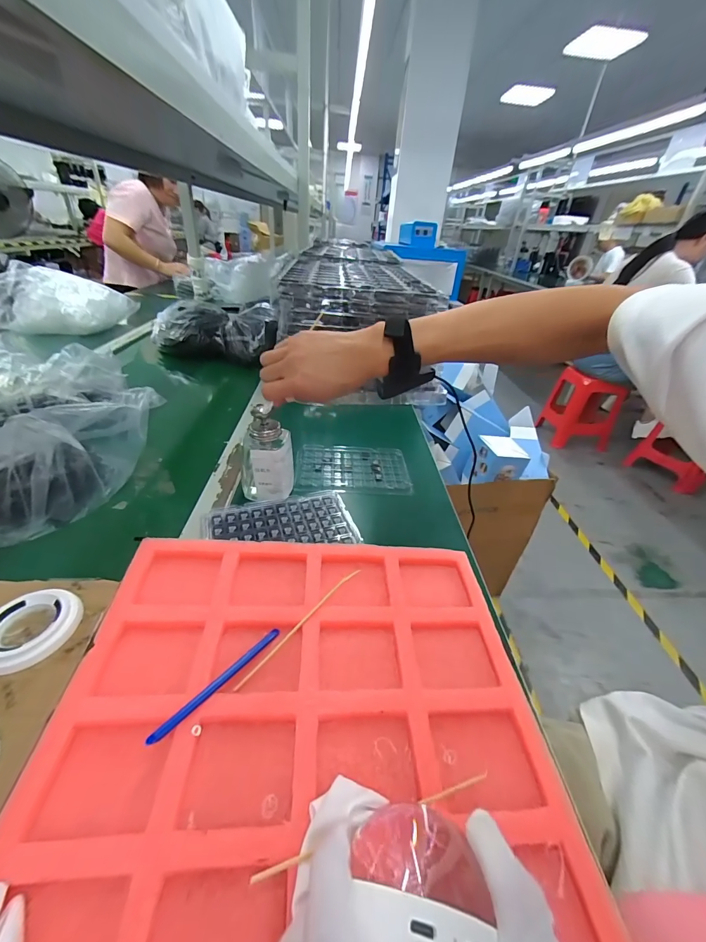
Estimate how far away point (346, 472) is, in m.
0.543
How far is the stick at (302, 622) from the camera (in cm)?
30.4
